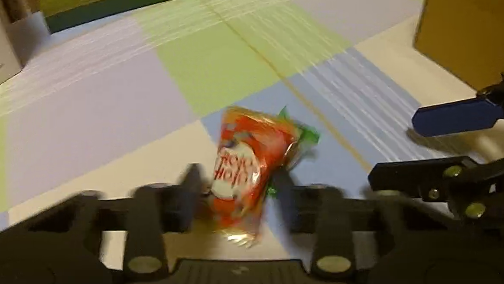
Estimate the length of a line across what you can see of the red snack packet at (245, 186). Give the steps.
Actual size ~ 6.5 cm
Endpoints: (232, 240), (264, 113)
Size in the image = sqrt((264 - 232)**2 + (240 - 113)**2) = 131 px
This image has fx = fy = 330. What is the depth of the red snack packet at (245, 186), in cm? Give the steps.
Distance = focal length * actual size / size in the image = 330 * 6.5 / 131 = 16.4 cm
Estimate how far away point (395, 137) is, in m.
0.193
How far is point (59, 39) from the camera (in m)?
0.294
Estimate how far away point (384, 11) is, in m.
0.309
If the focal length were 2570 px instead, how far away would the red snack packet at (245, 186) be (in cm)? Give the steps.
Distance = focal length * actual size / size in the image = 2570 * 6.5 / 131 = 127.5 cm
